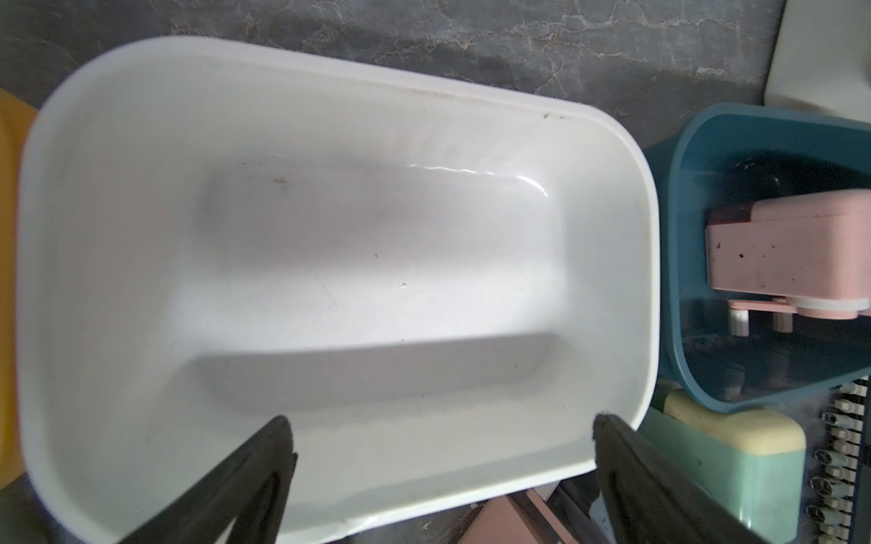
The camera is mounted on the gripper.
[request] Seen from the camera, would moving rightward make the gripper's sideways miss of the pink sharpener worse?
[reply] No.
[request] If the left and right halves of the photo were swapped, would the pink sharpener end up in the right half?
[reply] No.
